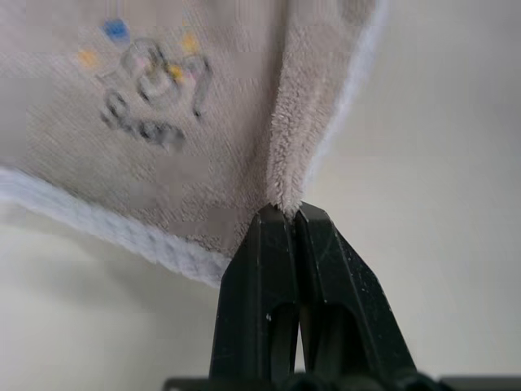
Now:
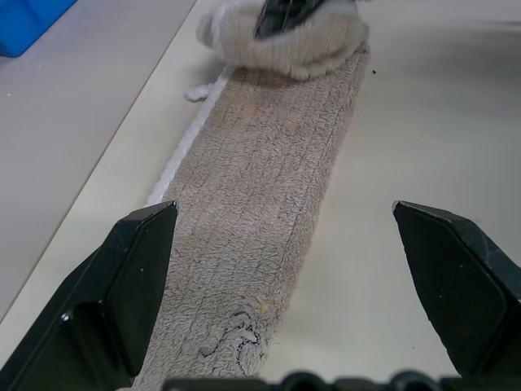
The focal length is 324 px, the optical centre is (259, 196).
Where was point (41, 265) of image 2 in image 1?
out of view
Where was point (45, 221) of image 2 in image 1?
out of view
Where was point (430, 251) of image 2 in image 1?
on the gripper
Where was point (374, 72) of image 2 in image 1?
out of view
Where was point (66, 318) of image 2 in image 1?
on the gripper
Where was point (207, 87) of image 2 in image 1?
out of view
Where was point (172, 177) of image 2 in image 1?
out of view
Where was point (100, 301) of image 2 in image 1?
on the gripper
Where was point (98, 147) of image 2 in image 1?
out of view
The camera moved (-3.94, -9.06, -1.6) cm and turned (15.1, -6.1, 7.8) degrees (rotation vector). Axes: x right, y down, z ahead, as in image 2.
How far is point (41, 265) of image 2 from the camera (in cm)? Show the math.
Same point in image 1: out of view, so can't triangulate
Depth by eye ≈ 21.0 cm
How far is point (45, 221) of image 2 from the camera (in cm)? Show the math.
Same point in image 1: out of view, so can't triangulate
Depth by eye ≈ 22.7 cm
